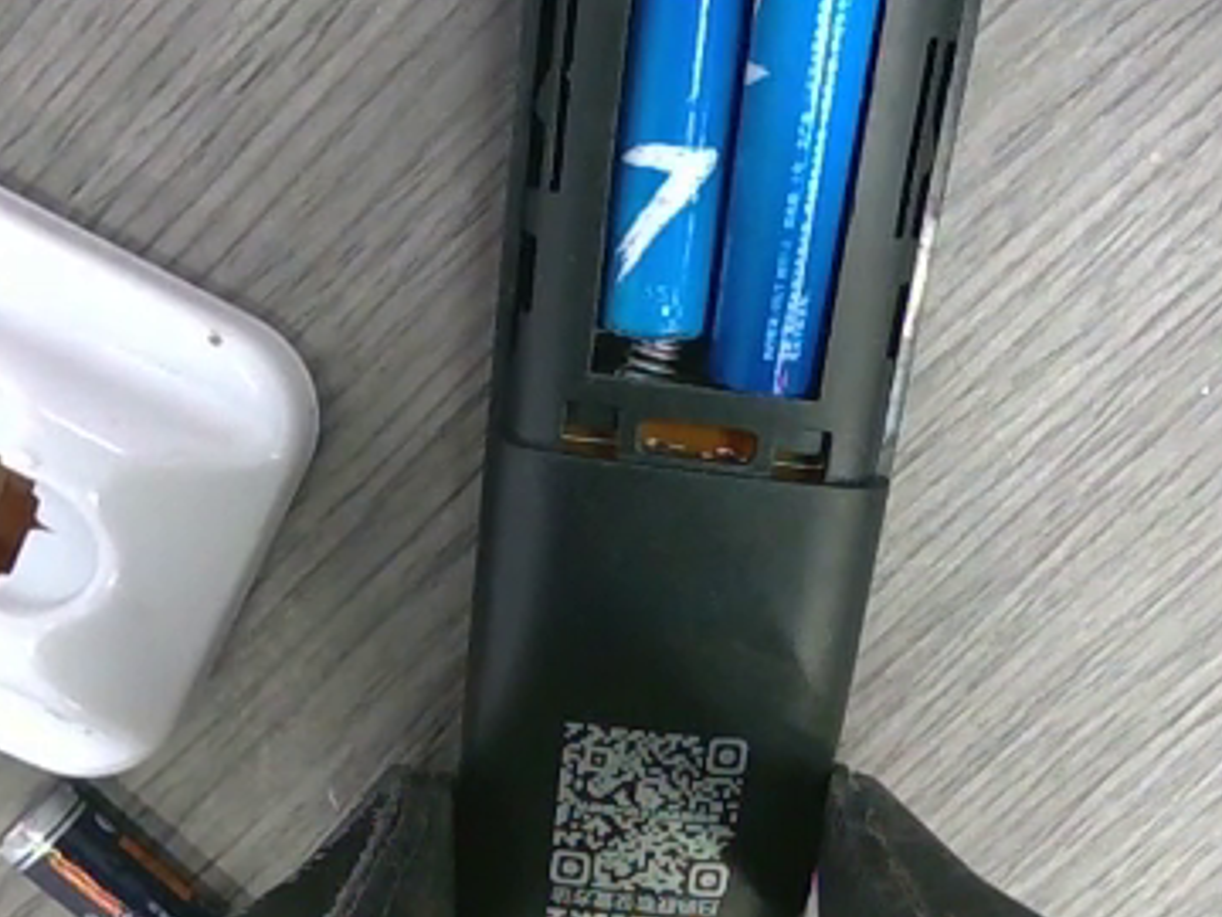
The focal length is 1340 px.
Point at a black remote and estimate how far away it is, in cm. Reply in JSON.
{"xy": [663, 579], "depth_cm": 13.1}
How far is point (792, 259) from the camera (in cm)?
12.1
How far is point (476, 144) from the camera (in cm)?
13.0
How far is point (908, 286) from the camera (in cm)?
12.6
